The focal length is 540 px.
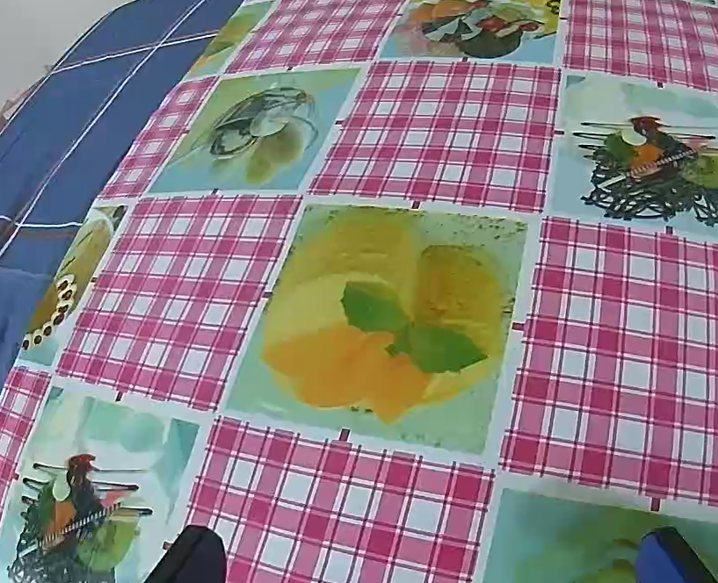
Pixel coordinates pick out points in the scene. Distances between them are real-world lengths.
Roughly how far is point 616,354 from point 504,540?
0.088 m

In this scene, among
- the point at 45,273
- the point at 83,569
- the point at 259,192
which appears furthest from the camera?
the point at 45,273

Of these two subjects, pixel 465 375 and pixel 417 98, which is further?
pixel 417 98

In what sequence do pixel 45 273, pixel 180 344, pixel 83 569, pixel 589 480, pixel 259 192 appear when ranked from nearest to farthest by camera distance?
pixel 589 480, pixel 83 569, pixel 180 344, pixel 259 192, pixel 45 273

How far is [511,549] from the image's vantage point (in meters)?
0.167

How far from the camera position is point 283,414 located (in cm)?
22.2

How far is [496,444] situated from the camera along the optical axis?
191 millimetres

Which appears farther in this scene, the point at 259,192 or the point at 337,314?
the point at 259,192

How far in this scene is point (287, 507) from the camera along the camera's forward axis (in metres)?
0.199

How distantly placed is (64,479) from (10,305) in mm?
156

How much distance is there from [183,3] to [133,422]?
0.494 meters

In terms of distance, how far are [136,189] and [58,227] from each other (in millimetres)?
73

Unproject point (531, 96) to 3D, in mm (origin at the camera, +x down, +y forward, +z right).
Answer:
(-119, 294, 97)

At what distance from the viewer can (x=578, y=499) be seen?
17.1 centimetres

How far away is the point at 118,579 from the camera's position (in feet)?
0.651

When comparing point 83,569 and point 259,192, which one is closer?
point 83,569

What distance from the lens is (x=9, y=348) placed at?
0.987 feet

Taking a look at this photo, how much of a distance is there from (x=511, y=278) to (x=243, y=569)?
16.6 cm

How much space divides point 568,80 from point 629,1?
12.4 centimetres

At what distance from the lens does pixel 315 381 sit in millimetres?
227

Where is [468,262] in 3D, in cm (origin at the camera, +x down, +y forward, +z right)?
(-1.3, 24.1, 4.9)

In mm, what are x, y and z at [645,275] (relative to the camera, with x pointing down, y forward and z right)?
(-11, 215, 125)

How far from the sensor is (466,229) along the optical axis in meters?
0.251
